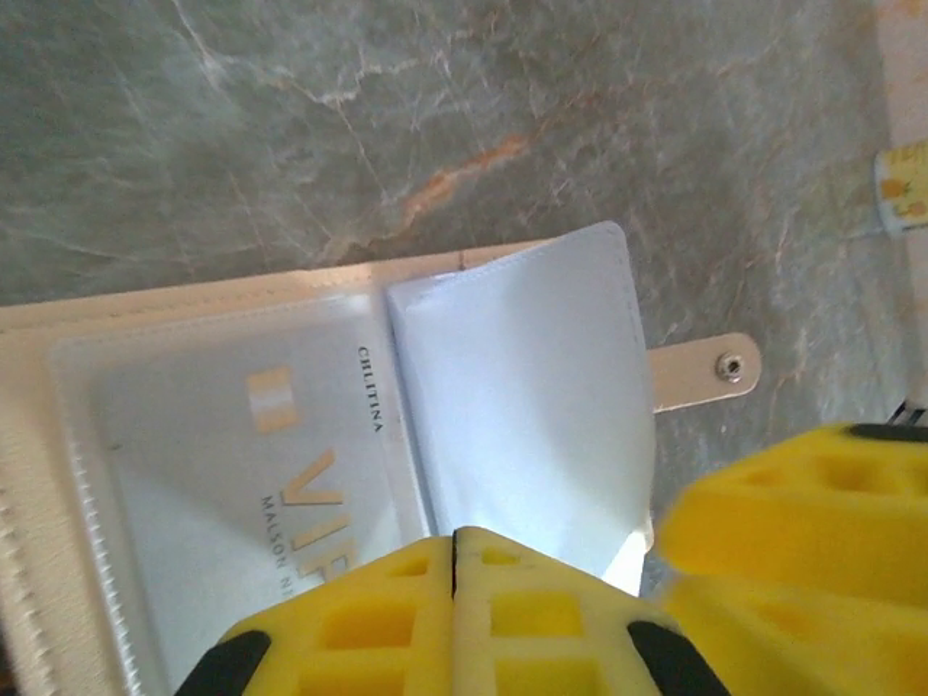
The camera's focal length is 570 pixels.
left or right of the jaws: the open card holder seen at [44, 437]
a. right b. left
b
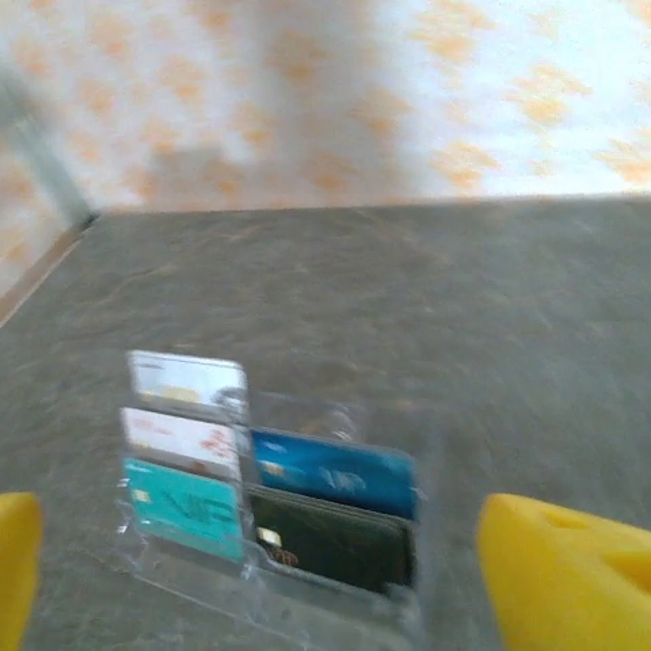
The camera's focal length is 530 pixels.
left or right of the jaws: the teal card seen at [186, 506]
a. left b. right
a
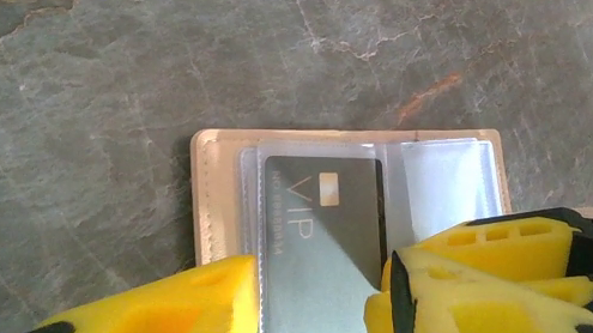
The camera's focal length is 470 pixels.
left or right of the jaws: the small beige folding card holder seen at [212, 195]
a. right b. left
b
